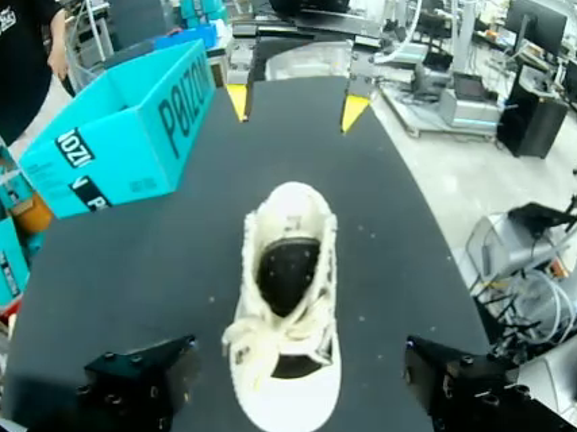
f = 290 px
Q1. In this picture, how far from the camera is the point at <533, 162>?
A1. Maybe 163.4 centimeters.

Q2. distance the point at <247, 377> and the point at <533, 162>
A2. That's roughly 251.3 centimeters.

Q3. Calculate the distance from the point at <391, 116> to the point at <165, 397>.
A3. ~221.5 centimeters

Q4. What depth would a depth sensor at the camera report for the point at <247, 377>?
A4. I'd say 19.1 centimeters.

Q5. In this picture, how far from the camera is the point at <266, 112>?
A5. Its depth is about 57.3 centimeters.

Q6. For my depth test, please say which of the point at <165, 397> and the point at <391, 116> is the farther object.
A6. The point at <391, 116> sits farther back.

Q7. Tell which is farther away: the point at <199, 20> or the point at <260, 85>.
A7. Probably the point at <199, 20>.

